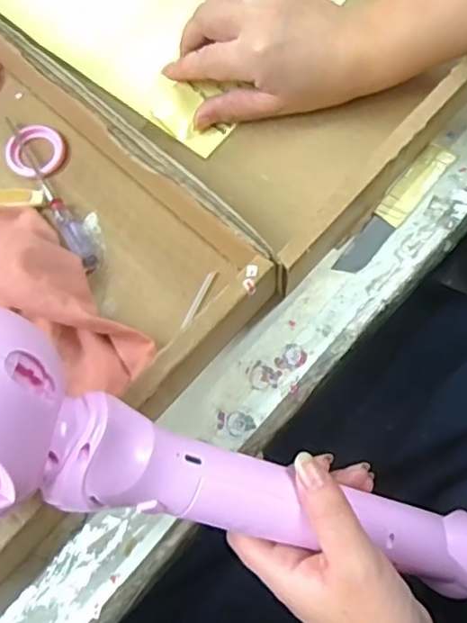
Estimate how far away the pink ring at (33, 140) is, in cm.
40.0
